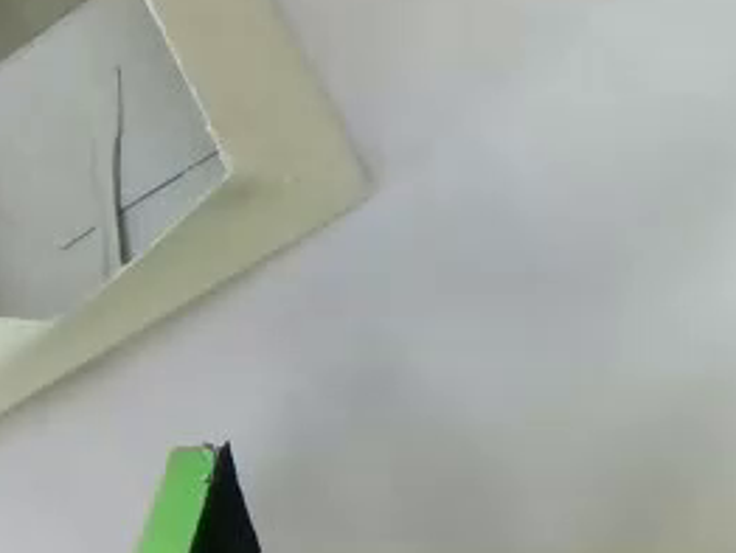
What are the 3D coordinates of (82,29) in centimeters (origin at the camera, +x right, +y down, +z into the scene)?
(-7.9, -6.6, 26.5)

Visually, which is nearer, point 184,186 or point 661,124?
point 661,124

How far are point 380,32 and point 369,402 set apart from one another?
3.58 inches

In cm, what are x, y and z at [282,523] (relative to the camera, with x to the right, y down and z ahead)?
(-2.2, 6.3, 25.4)

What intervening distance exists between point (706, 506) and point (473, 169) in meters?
0.099

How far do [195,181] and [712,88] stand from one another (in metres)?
0.130

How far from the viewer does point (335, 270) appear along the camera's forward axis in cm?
24.9

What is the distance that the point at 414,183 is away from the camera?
0.802 feet

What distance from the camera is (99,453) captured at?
0.266 meters

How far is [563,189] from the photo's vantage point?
0.236m

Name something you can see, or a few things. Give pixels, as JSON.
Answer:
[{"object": "brown cardboard carrier", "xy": [203, 46]}]

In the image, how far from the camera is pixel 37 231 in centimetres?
26.9

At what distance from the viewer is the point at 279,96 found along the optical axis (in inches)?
8.43

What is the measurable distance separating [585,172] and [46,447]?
16.1 centimetres

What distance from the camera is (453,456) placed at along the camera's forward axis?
243 millimetres

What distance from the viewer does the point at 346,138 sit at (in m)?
0.247

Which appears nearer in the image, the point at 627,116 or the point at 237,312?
the point at 627,116
